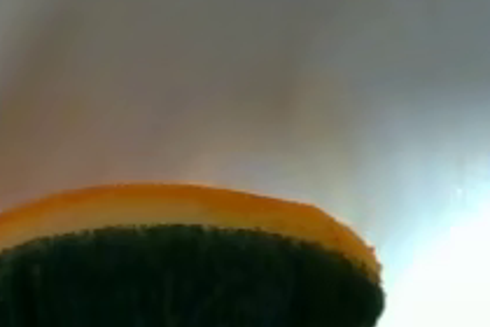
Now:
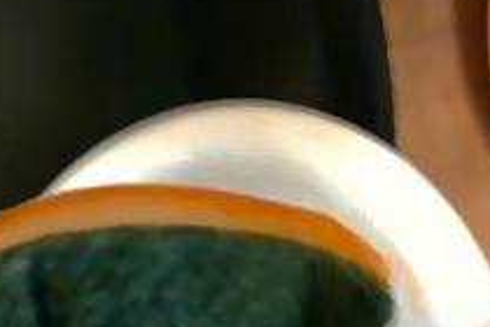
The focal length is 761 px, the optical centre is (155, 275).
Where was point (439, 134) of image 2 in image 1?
out of view
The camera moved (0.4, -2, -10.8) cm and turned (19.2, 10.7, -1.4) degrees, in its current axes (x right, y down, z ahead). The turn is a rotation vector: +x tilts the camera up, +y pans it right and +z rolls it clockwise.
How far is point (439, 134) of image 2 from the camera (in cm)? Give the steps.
Same point in image 1: out of view, so can't triangulate
Depth by eye ~ 32.5 cm
